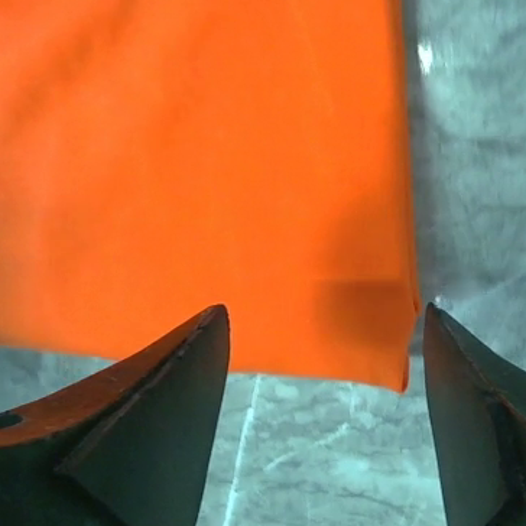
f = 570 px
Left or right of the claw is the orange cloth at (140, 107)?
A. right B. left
B
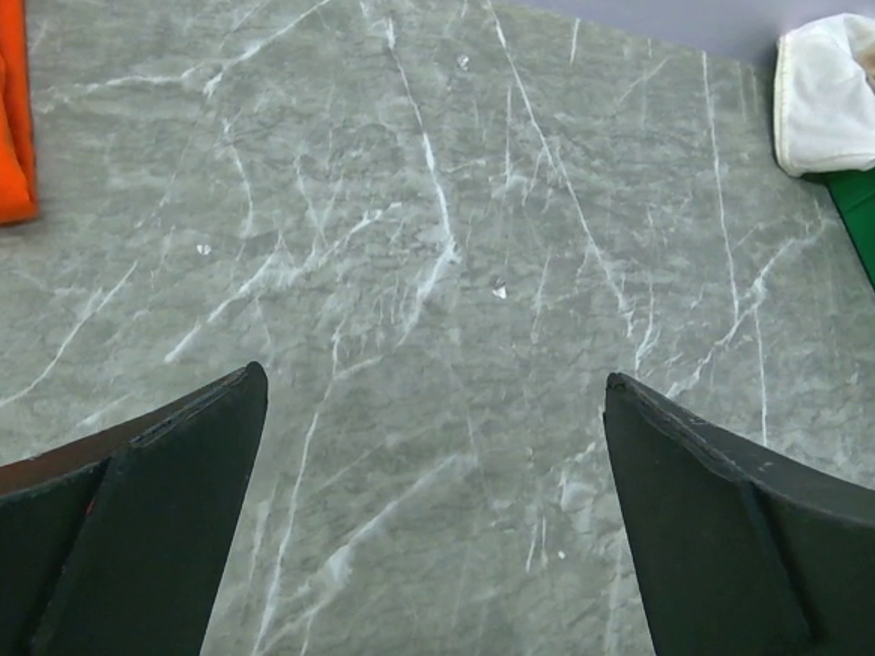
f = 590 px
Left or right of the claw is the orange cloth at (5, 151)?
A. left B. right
A
